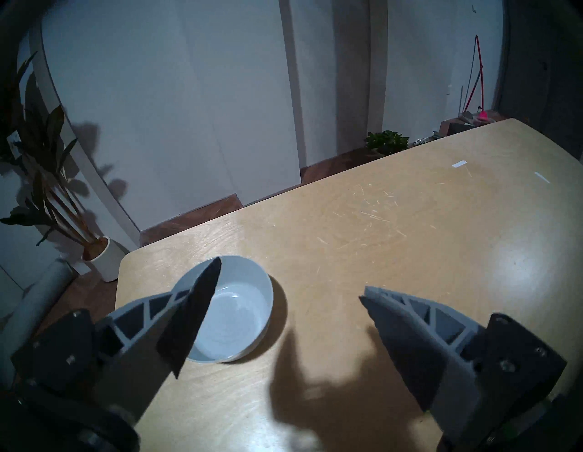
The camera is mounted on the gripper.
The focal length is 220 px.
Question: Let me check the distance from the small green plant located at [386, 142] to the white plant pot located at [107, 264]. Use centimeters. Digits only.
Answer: 205.4

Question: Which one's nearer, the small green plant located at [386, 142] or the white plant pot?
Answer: white plant pot

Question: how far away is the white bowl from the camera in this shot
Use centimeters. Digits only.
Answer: 25.5

